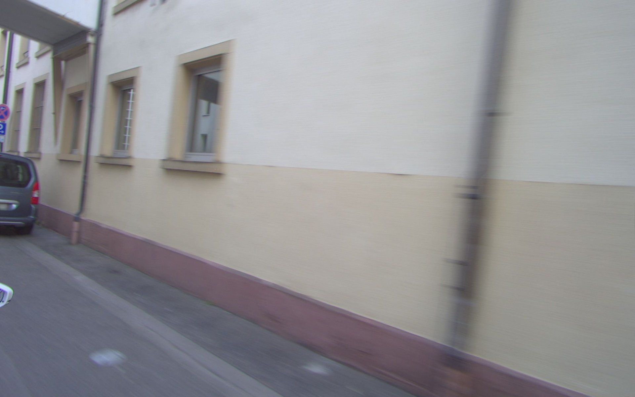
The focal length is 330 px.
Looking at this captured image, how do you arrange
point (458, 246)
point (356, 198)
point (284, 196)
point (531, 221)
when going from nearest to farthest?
point (531, 221)
point (458, 246)
point (356, 198)
point (284, 196)

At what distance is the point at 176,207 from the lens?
5.02m

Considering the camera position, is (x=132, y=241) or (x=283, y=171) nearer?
(x=283, y=171)

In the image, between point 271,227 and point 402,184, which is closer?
point 402,184

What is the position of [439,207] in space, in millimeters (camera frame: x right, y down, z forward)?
(1006, 1, 2718)

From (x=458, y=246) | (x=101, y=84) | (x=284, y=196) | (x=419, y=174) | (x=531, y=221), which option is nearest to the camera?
(x=531, y=221)

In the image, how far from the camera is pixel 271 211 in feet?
12.6

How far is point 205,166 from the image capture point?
178 inches

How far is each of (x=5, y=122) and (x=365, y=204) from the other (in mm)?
14804

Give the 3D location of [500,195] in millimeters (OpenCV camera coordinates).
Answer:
(1363, -90, 2446)

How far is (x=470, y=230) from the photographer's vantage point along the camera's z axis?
2.51 metres

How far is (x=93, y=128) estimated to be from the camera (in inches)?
279

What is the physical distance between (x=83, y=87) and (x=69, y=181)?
2.14 meters

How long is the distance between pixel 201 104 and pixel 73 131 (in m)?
5.11

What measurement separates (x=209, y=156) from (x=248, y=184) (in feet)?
3.76

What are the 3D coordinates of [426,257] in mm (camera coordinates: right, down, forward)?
(905, 405, 2742)

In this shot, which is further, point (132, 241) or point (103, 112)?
point (103, 112)

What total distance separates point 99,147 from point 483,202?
737 centimetres

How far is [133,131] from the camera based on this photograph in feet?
19.5

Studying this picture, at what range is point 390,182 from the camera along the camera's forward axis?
2.96 metres

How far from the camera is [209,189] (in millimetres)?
4564

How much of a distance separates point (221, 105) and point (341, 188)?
225 centimetres

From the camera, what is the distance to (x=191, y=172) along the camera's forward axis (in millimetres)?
4821
